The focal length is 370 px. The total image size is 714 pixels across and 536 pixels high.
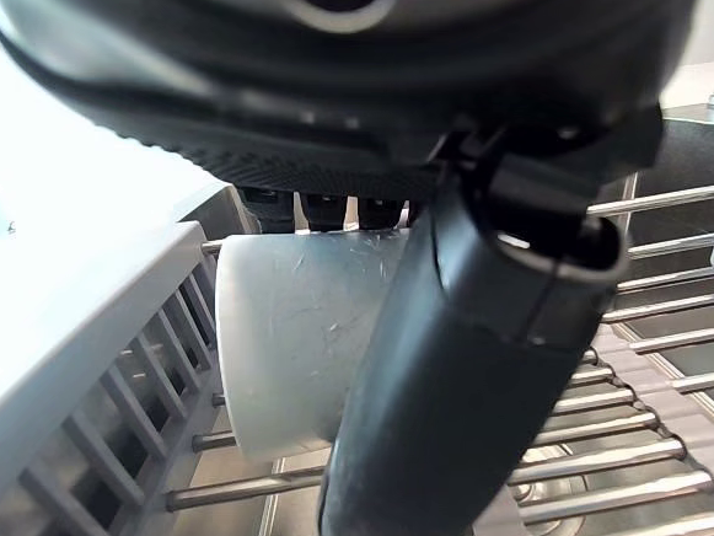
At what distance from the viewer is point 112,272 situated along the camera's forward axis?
0.159 metres

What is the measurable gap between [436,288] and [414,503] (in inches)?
1.65

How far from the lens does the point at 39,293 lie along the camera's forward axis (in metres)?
0.153

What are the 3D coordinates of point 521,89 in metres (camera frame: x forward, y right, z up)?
(0.047, 0.021, 0.023)

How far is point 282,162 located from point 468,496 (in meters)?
0.069

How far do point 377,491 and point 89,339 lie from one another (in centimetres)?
10.2

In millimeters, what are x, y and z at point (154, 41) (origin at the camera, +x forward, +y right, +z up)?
(49, -25, 28)

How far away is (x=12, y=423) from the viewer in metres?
0.092

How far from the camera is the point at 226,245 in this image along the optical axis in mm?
107

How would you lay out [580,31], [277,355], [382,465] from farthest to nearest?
1. [277,355]
2. [382,465]
3. [580,31]

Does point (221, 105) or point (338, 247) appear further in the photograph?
point (338, 247)

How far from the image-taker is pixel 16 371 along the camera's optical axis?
3.91 inches

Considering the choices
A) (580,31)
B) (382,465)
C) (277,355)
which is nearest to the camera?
(580,31)

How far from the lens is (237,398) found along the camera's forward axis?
99 mm

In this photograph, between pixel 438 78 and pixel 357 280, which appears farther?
pixel 357 280

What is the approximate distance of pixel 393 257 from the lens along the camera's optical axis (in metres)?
0.106

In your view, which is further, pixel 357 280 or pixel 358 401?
pixel 357 280

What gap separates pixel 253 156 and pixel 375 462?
0.060 meters

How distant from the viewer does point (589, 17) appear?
0.134 feet

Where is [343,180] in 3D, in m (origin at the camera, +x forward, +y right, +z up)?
(0.080, -0.003, 0.019)

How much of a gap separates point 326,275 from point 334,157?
4.7 centimetres

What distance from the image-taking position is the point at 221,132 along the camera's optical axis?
60 mm
